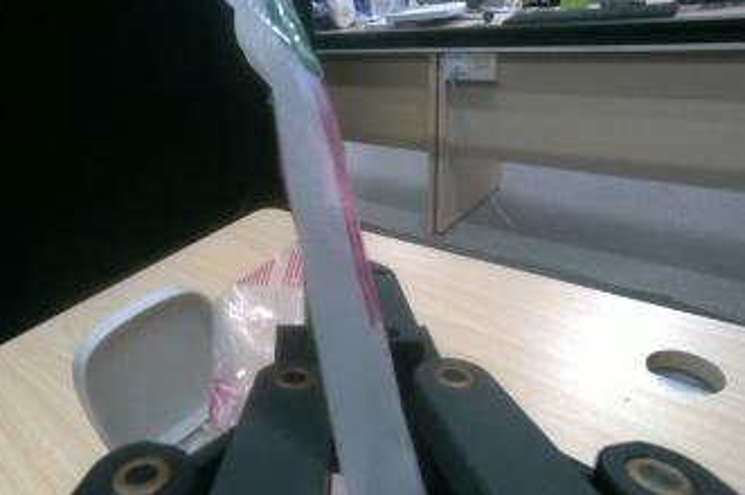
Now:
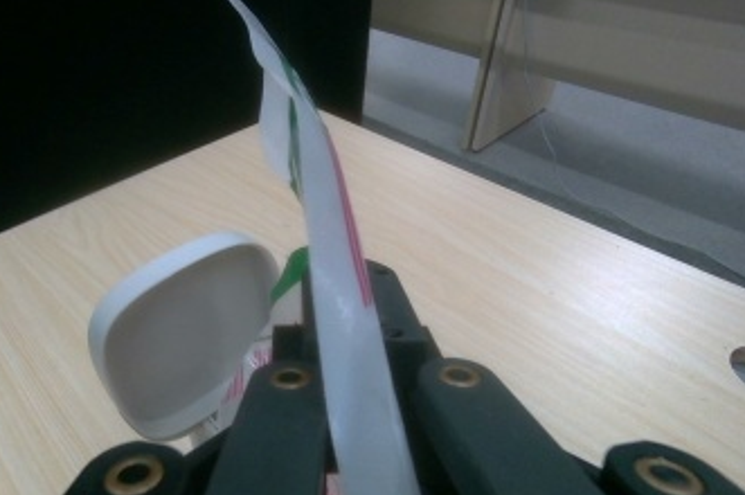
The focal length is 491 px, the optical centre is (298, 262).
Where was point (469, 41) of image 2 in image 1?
[416, 139]
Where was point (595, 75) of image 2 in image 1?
[530, 153]
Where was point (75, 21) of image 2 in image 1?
[59, 162]
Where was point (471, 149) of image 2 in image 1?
[436, 231]
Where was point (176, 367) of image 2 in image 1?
[146, 397]
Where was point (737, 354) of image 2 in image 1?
[652, 359]
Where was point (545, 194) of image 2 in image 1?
[512, 263]
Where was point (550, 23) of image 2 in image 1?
[481, 115]
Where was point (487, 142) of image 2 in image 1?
[450, 224]
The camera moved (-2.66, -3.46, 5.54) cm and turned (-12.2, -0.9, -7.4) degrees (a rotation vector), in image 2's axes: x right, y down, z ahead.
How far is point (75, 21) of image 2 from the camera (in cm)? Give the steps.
Match in image 1: (59, 162)
Lens distortion: small
Corrected for the turn = (59, 162) rotated by (12.2, 0.9, 7.4) degrees = (73, 15)
Parallax in y = 15 - 21 = -6 px, too small to triangulate
Depth: about 64.4 cm
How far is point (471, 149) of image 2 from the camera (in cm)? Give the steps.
Match in image 1: (436, 231)
Lens distortion: small
Corrected for the turn = (436, 231) rotated by (12.2, 0.9, 7.4) degrees = (459, 142)
Parallax in x = 459 - 471 = -12 px
Pixels from centre = 459 - 298 = 161 px
Depth = (focal length * move right - pixels from centre * move ahead) / parallax = (491 * (-2.66) - 161 * 5.54) / (-12) = (-1306.06 - 891.94) / (-12) = -2198 / (-12) = 183.2 cm
